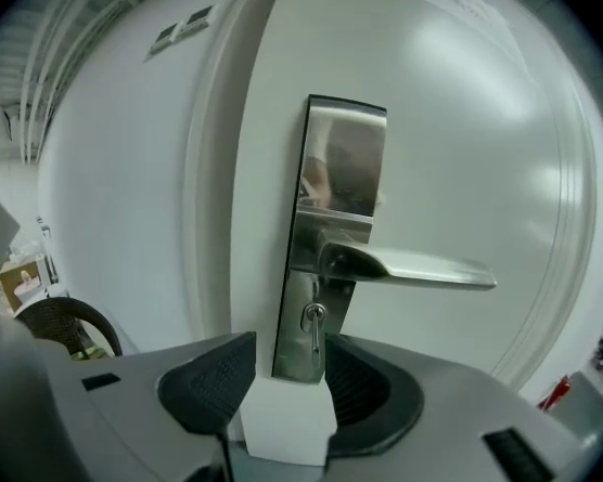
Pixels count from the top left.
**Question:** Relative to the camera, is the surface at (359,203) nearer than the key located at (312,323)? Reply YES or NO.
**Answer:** YES

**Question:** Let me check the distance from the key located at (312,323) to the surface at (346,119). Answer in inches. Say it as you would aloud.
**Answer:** Eight inches

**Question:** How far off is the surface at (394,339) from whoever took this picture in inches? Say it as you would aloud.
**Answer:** Seven inches

